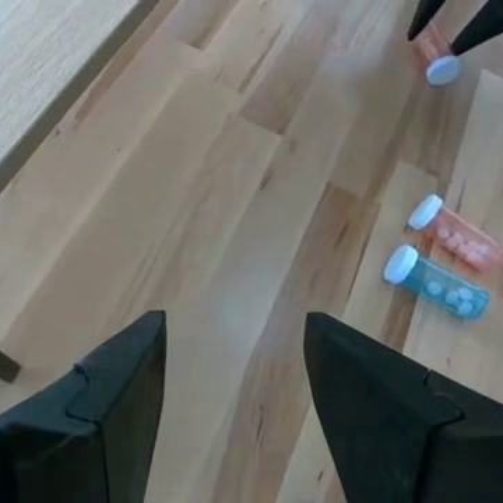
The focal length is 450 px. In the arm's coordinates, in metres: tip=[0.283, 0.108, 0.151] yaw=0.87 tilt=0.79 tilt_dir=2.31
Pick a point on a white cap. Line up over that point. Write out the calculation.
White cap: pixel (403, 260)
Spot straight below the gripper: (184, 411)
Offset right in the picture ≈ 0.139 m
Offset up in the picture ≈ 0.093 m
Picture right, in the arm's axes = (cos(yaw), sin(yaw)) = (cos(0.87), sin(0.87)) = (0.645, 0.764)
Picture up, in the arm's axes = (-sin(yaw), cos(yaw)) = (-0.764, 0.645)
Move = offset right × picture right + offset up × picture up = 0.139 × (0.645, 0.764) + 0.093 × (-0.764, 0.645) = (0.019, 0.166) m
Target = tip + move = (0.283, 0.108) + (0.019, 0.166) = (0.302, 0.274) m
Length of the move = √(0.019² + 0.166²) = 0.167 m
Lined up before moving (within 0.02 m)? 0.167 ≥ 0.02, so no
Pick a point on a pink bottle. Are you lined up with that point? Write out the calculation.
Pink bottle: pixel (433, 218)
Spot straight below the gripper: (184, 411)
Offset right in the picture ≈ 0.172 m
Offset up in the picture ≈ 0.128 m
Picture right, in the arm's axes = (cos(yaw), sin(yaw)) = (cos(0.87), sin(0.87)) = (0.645, 0.764)
Picture up, in the arm's axes = (-sin(yaw), cos(yaw)) = (-0.764, 0.645)
Move = offset right × picture right + offset up × picture up = 0.172 × (0.645, 0.764) + 0.128 × (-0.764, 0.645) = (0.013, 0.214) m
Target = tip + move = (0.283, 0.108) + (0.013, 0.214) = (0.296, 0.322) m
Length of the move = √(0.013² + 0.214²) = 0.214 m
Lined up (within 0.02 m)? 0.214 ≥ 0.02, so no
